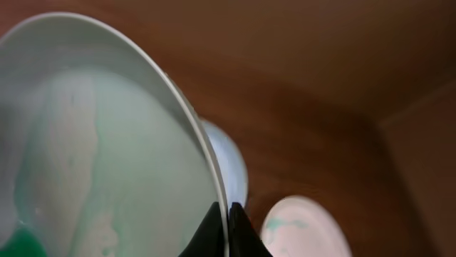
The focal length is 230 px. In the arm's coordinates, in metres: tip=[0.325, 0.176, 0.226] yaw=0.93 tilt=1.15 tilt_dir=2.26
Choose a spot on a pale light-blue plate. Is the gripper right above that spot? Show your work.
Pale light-blue plate: at (106, 143)
Going straight down, the gripper lands: below the image
Error right in the image ≈ -0.053 m
Error up in the image ≈ 0.040 m
Image right, in the arm's axes = (cos(yaw), sin(yaw)) = (cos(0.93), sin(0.93)) = (0.598, 0.802)
Image up, in the arm's axes = (-sin(yaw), cos(yaw)) = (-0.802, 0.598)
Move = error right * image right + error up * image up = -0.053 * (0.598, 0.802) + 0.040 * (-0.802, 0.598) = (-0.064, -0.019) m
Target = tip + move = (0.325, 0.176) + (-0.064, -0.019) = (0.261, 0.157) m
Distance to move = sqrt((-0.064)^2 + (-0.019)^2) = 0.067 m
Lined up (within 0.02 m)? 0.067 >= 0.02, so no
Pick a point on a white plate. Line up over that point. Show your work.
White plate: at (303, 228)
Going straight down, the gripper lands: below the image
Error right in the image ≈ 0.274 m
Error up in the image ≈ 0.079 m
Image right, in the arm's axes = (cos(yaw), sin(yaw)) = (cos(0.93), sin(0.93)) = (0.598, 0.802)
Image up, in the arm's axes = (-sin(yaw), cos(yaw)) = (-0.802, 0.598)
Move = error right * image right + error up * image up = 0.274 * (0.598, 0.802) + 0.079 * (-0.802, 0.598) = (0.100, 0.267) m
Target = tip + move = (0.325, 0.176) + (0.100, 0.267) = (0.425, 0.443) m
Distance to move = sqrt(0.100^2 + 0.267^2) = 0.285 m
Already lined up (within 0.02 m)? 0.285 >= 0.02, so no
